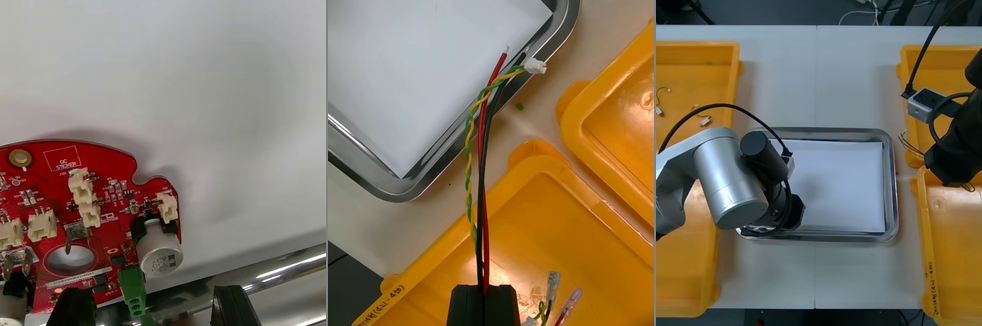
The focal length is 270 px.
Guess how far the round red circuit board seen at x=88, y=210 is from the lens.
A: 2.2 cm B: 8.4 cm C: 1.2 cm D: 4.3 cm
B: 8.4 cm
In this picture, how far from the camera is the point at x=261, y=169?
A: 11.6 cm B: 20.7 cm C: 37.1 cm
A: 11.6 cm
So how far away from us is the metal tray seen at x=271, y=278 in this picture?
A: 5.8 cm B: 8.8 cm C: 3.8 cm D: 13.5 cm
D: 13.5 cm
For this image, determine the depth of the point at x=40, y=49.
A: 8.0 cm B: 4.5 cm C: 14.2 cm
A: 8.0 cm
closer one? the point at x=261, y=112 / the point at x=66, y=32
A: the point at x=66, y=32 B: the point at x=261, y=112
A: the point at x=66, y=32
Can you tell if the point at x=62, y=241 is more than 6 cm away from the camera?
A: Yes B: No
A: Yes
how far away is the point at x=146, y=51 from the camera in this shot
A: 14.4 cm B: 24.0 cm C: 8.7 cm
C: 8.7 cm
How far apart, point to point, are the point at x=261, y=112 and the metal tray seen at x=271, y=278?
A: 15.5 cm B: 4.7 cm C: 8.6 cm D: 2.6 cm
C: 8.6 cm
